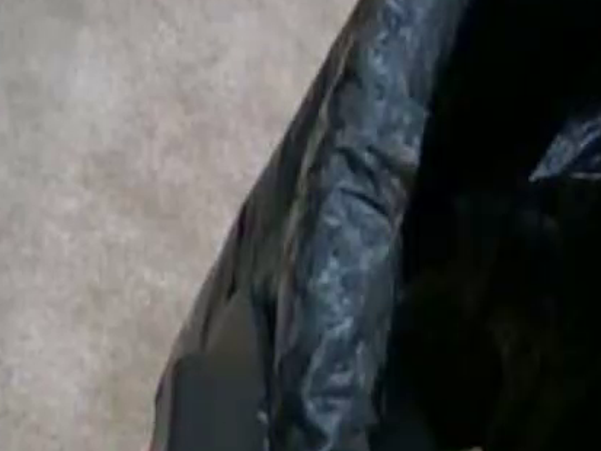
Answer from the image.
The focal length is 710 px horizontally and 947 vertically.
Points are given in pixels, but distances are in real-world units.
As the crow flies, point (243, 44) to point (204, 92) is 10.6 cm.
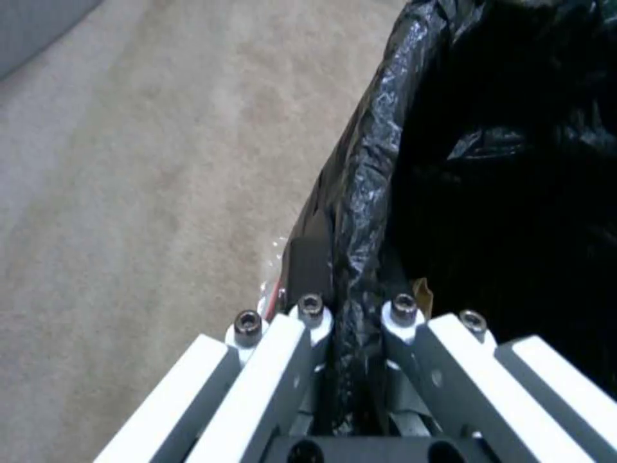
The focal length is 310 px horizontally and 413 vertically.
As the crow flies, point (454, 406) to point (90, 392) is 42.4 cm.
